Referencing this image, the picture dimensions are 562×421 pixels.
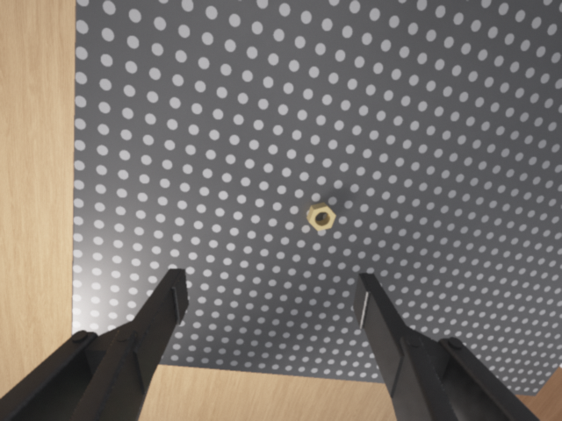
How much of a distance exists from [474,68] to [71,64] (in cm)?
106.7

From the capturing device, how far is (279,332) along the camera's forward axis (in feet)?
0.915

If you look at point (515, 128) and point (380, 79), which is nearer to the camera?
point (380, 79)

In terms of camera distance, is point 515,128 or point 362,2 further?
point 515,128

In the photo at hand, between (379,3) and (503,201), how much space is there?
0.649ft

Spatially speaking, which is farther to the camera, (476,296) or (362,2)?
(476,296)

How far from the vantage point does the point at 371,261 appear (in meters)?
0.260

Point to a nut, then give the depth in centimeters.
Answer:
[325, 221], 23.4 centimeters

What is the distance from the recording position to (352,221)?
0.242 metres

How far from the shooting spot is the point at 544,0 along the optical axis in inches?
7.70

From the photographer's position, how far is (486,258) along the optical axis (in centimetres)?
27.5

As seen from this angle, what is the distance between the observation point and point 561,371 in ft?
3.105

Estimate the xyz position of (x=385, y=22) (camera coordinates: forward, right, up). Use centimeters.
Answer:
(18.9, 7.0, 12.6)

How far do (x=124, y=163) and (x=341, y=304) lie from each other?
8.85 inches

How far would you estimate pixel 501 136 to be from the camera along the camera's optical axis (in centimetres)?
22.9

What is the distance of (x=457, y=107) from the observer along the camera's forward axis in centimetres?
21.6

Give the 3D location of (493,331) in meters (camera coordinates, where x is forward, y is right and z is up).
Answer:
(0.314, 0.237, -0.135)

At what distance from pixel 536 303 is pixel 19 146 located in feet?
4.342
